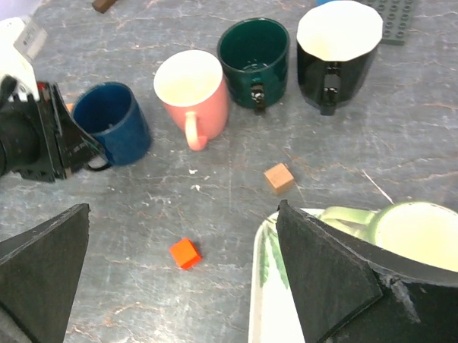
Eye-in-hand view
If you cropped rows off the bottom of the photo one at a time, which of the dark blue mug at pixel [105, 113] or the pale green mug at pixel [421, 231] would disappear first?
The pale green mug.
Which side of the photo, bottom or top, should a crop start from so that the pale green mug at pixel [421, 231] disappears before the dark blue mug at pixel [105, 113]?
Bottom.
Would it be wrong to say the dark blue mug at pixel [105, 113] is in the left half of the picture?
No.
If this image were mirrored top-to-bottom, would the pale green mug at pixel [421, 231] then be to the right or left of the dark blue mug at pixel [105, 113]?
Right.
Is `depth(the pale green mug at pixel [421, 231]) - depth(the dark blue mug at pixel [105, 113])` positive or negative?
Negative.
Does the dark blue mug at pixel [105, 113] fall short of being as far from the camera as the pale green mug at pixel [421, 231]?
No.
